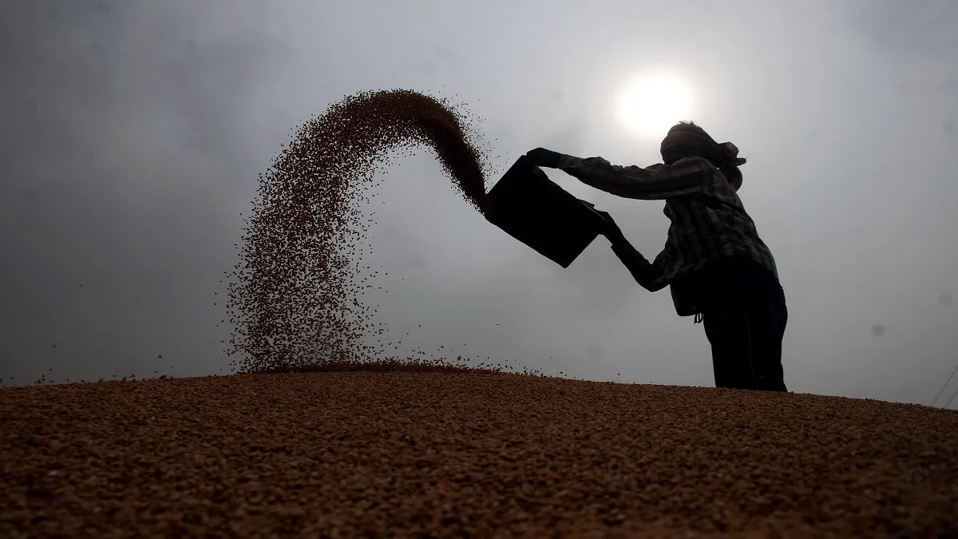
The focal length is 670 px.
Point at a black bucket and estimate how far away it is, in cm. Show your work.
Pixel: (542, 214)
Edges: (497, 182), (588, 246)
Size in the image = sqrt((588 - 497)^2 + (246 - 182)^2) = 111 px
Real size ≈ 42.1 cm
Distance = focal length * real size / size in the image = 670 * 42.1 / 111 = 254.1 cm
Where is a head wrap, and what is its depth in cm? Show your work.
Pixel: (704, 149)
Edges: (669, 132), (741, 172)
Size in the image = sqrt((741 - 669)^2 + (172 - 132)^2) = 82 px
Real size ≈ 30.3 cm
Distance = focal length * real size / size in the image = 670 * 30.3 / 82 = 247.6 cm
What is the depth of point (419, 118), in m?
3.379
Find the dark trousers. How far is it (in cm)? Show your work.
Pixel: (746, 326)
Edges: (738, 259), (752, 389)
Size in the image = sqrt((752 - 738)^2 + (389 - 259)^2) = 131 px
Real size ≈ 43.0 cm
Distance = focal length * real size / size in the image = 670 * 43.0 / 131 = 219.9 cm
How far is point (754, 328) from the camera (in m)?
2.180
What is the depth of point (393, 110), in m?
3.414
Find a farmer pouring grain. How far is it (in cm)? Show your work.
Pixel: (700, 251)
Edges: (648, 168), (785, 390)
Size in the image = sqrt((785 - 648)^2 + (390 - 168)^2) = 261 px
Real size ≈ 87.6 cm
Distance = focal length * real size / size in the image = 670 * 87.6 / 261 = 224.9 cm
